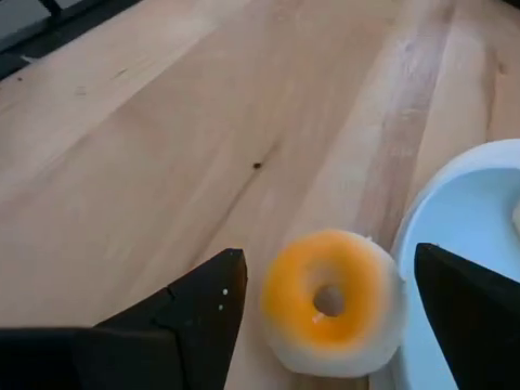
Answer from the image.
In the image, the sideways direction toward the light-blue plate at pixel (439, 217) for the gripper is right.
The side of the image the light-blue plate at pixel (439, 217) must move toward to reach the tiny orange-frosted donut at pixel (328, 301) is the left.
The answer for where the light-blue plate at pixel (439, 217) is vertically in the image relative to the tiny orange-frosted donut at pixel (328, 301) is up.
